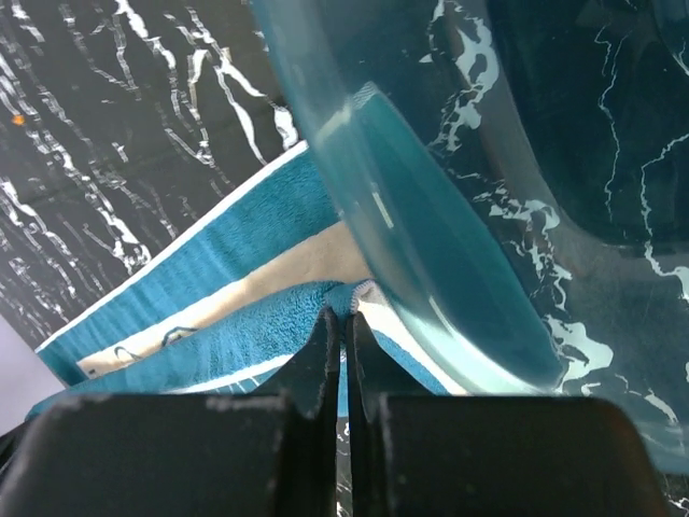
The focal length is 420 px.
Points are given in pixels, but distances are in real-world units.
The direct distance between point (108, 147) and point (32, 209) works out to 7.6 inches.
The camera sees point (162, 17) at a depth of 9.2 inches.
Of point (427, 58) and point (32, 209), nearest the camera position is point (427, 58).
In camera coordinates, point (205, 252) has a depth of 12.8 inches.
